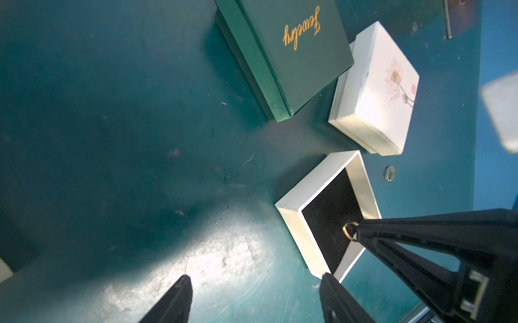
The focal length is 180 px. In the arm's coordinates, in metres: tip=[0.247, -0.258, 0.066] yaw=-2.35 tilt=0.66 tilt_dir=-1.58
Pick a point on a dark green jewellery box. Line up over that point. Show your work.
Dark green jewellery box: at (285, 37)
Going straight down, the gripper lands at: (223, 238)
Error right in the image: about 0.031 m
Error up in the image: about 0.133 m
Image right, in the arm's axes = (cos(yaw), sin(yaw)) = (cos(-2.35), sin(-2.35)) = (-0.703, -0.711)
Image up, in the arm's axes = (-sin(yaw), cos(yaw)) = (0.711, -0.703)
Move = error right * image right + error up * image up = 0.031 * (-0.703, -0.711) + 0.133 * (0.711, -0.703) = (0.073, -0.116) m
New position = tip + move = (0.247, -0.258) + (0.073, -0.116) = (0.320, -0.374) m
Length of the move = sqrt(0.073^2 + (-0.116)^2) = 0.137 m
Lined up before the move (within 0.02 m)? 0.137 >= 0.02, so no
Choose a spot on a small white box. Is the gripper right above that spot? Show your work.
Small white box: at (376, 89)
Going straight down, the gripper lands at: (223, 238)
Error right in the image: about 0.133 m
Error up in the image: about 0.119 m
Image right, in the arm's axes = (cos(yaw), sin(yaw)) = (cos(-2.35), sin(-2.35)) = (-0.703, -0.711)
Image up, in the arm's axes = (-sin(yaw), cos(yaw)) = (0.711, -0.703)
Move = error right * image right + error up * image up = 0.133 * (-0.703, -0.711) + 0.119 * (0.711, -0.703) = (-0.009, -0.178) m
New position = tip + move = (0.247, -0.258) + (-0.009, -0.178) = (0.238, -0.436) m
Length of the move = sqrt((-0.009)^2 + (-0.178)^2) = 0.178 m
Lined up (within 0.02 m)? 0.178 >= 0.02, so no
